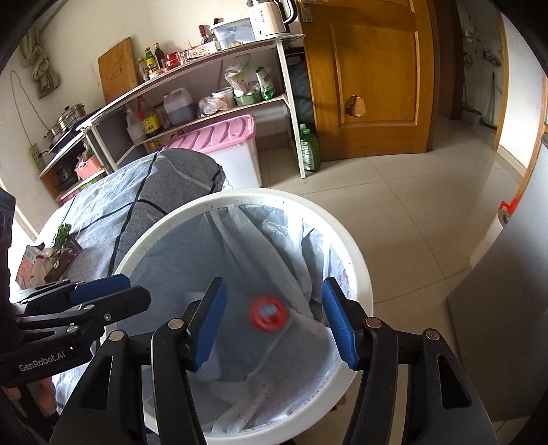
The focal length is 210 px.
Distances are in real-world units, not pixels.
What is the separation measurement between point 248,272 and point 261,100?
1.071 m

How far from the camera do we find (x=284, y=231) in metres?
0.224

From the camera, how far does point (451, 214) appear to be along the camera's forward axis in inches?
28.98

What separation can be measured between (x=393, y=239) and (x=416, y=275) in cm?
17.8

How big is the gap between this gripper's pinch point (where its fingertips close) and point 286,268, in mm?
126

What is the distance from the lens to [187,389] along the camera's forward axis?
0.046m

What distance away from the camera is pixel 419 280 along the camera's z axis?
59.7cm

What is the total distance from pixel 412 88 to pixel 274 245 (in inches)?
48.75

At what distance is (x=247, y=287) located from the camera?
0.918 feet

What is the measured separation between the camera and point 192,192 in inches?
16.29

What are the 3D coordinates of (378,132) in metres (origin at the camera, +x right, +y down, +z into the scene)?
(0.607, -0.558, 1.004)

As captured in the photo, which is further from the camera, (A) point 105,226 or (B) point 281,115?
(B) point 281,115

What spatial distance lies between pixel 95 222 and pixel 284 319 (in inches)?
13.95

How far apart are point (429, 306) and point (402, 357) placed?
2.276 feet

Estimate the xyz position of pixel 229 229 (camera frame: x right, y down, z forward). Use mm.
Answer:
(-50, -1, 246)

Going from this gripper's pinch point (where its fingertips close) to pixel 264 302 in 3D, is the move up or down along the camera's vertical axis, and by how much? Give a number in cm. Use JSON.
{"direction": "down", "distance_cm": 6.1}

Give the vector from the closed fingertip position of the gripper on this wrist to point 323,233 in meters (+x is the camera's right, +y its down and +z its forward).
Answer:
(0.043, -0.034, 0.050)

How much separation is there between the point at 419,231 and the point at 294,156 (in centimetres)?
83.5

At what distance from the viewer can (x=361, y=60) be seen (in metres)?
0.712

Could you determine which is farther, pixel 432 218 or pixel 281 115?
pixel 281 115

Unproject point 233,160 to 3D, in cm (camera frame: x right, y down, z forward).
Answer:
(-17.6, -31.6, 91.0)

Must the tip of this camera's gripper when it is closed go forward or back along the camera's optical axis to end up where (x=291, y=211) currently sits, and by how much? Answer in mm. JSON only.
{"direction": "forward", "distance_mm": 76}

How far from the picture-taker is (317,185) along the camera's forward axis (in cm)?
103.0

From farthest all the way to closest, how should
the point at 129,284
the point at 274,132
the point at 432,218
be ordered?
the point at 274,132, the point at 432,218, the point at 129,284

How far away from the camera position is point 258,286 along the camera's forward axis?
11.02 inches

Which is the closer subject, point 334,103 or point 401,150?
point 334,103

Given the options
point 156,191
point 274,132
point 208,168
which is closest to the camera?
point 156,191
